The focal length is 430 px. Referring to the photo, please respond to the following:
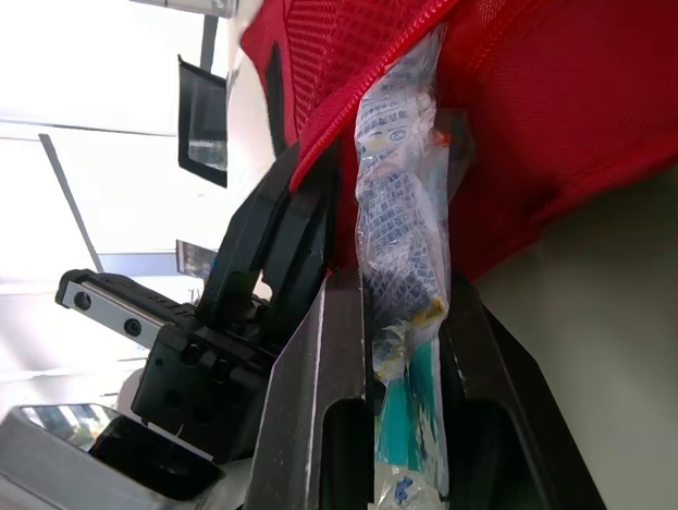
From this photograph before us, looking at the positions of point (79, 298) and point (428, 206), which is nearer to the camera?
point (428, 206)

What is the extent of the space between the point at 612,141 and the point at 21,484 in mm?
144

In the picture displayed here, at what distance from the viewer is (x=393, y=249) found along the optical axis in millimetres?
72

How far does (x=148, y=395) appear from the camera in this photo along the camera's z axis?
120 millimetres

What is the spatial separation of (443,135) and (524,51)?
0.025m

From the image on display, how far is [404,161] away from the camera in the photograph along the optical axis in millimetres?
77

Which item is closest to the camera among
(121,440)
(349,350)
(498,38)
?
(349,350)

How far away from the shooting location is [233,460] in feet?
0.395

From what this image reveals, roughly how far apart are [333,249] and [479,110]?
0.056m

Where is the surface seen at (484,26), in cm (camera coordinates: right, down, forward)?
(3.1, -4.8, 8.8)

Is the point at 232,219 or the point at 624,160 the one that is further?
the point at 232,219

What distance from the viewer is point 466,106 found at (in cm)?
10.1

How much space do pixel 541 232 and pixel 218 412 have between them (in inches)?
3.78

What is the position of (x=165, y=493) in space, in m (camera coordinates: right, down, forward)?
(-0.047, 0.065, 0.114)

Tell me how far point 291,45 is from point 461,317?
0.136m

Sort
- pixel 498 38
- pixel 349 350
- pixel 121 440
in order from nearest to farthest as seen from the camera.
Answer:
pixel 349 350, pixel 498 38, pixel 121 440

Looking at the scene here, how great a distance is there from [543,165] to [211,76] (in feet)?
2.755

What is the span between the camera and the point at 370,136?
0.084 meters

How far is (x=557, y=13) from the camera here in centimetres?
7.7

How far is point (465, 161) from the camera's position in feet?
0.341

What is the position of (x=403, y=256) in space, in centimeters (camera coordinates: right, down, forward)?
(1.1, 0.0, 7.1)

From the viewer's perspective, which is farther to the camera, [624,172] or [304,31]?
[304,31]

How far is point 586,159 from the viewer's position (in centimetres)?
7.8
